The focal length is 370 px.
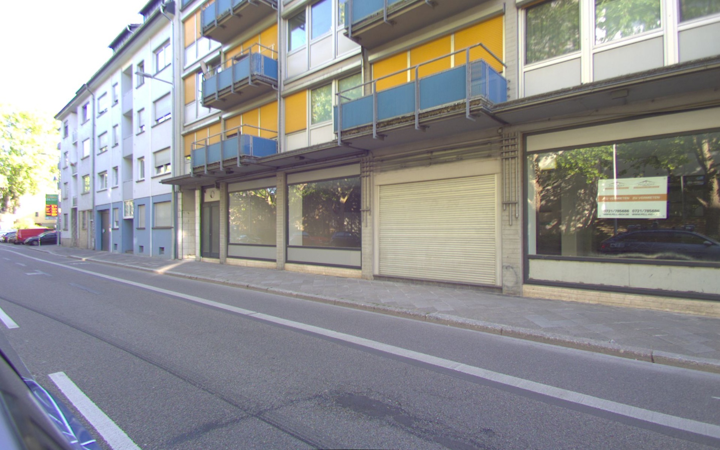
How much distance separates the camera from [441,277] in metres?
9.11

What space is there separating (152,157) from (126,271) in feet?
25.5

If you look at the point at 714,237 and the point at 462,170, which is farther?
the point at 714,237

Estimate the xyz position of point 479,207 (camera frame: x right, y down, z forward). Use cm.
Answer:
(283, -35, 850)

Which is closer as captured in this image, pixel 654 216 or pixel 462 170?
pixel 654 216

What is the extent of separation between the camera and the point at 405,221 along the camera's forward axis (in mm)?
9819

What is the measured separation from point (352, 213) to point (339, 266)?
10466 mm

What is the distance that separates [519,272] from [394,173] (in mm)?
4019

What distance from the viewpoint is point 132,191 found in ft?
75.7

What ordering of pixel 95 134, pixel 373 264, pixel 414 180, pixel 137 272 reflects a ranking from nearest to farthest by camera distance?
pixel 414 180, pixel 373 264, pixel 137 272, pixel 95 134

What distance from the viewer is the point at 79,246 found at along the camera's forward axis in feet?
105

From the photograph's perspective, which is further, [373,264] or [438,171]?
[373,264]

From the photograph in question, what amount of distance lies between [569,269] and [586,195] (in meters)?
7.79

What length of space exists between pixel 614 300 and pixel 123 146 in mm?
27575

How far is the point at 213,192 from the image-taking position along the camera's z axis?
1665 cm

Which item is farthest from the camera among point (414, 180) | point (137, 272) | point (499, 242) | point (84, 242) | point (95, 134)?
point (84, 242)

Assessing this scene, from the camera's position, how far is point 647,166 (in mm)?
11821

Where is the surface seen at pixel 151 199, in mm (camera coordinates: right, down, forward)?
(-11442, -1323, 21107)

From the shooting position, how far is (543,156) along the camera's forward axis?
7895 millimetres

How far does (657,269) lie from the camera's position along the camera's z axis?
21.0 ft

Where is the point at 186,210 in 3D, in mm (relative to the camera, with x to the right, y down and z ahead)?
(-8357, -645, 18604)

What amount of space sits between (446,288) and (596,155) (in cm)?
429

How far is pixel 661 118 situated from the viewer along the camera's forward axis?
634 centimetres
